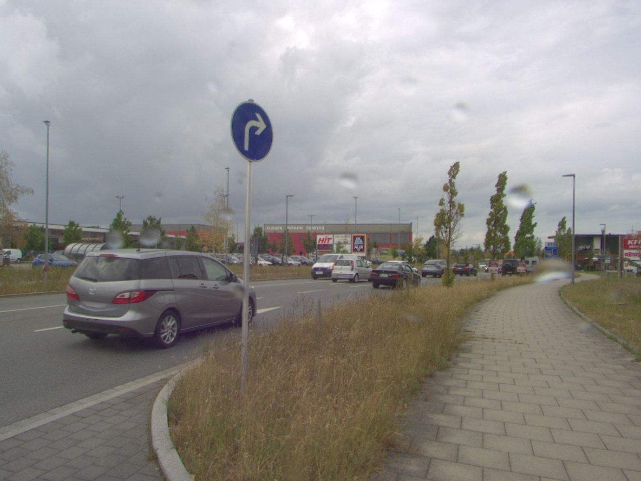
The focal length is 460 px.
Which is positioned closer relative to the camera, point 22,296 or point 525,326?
point 525,326

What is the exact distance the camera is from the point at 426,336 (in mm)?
7408

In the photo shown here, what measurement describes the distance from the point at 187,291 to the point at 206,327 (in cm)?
96

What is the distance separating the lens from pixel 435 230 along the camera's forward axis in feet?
69.6

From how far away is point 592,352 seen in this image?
7.64 metres

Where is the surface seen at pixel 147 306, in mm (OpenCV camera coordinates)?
(-2696, 990, 6823)

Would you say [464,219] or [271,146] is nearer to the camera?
[271,146]

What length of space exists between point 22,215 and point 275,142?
2297 centimetres

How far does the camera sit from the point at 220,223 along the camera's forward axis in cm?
3787

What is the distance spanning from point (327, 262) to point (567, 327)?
24.1m

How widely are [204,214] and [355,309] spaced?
2906 cm

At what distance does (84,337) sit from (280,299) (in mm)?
9047

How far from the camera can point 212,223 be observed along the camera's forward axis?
3771cm

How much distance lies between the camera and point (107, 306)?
6590 mm

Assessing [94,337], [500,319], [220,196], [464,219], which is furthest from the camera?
[220,196]

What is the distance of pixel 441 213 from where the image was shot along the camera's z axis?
20.7 metres

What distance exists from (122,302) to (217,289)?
93.8 inches

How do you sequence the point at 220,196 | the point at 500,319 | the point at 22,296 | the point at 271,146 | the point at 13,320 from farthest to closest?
the point at 220,196 > the point at 22,296 > the point at 500,319 > the point at 13,320 > the point at 271,146

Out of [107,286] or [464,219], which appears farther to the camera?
[464,219]

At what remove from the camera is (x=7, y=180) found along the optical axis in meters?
21.9

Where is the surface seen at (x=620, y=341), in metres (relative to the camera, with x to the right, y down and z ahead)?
(5.18, 1.70, 8.50)

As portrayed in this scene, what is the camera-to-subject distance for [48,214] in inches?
1202

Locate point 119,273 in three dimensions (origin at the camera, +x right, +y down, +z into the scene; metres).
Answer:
(-3.06, 0.49, 6.64)
